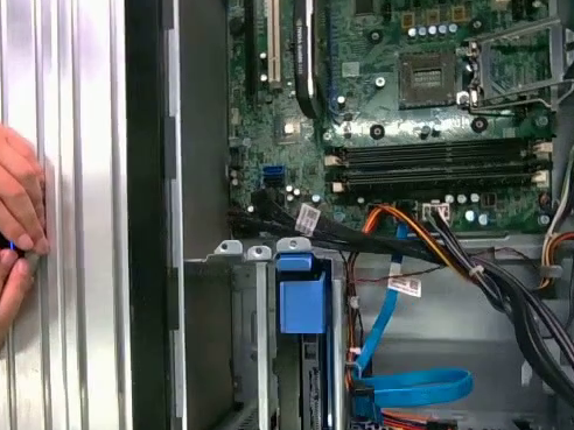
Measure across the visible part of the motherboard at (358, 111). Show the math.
Real size ≈ 24.7 cm
Endpoints: (229, 111), (554, 111)
Apparent size = 554 - 229 = 325 px
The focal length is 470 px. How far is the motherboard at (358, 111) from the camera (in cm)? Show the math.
Depth = focal length · real size / apparent size = 470 · 24.7 / 325 = 35.7 cm
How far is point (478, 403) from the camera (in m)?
0.36
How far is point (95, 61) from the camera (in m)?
0.43
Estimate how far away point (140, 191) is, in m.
0.23
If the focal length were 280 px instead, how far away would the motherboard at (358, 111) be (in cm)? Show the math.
Depth = focal length · real size / apparent size = 280 · 24.7 / 325 = 21.3 cm
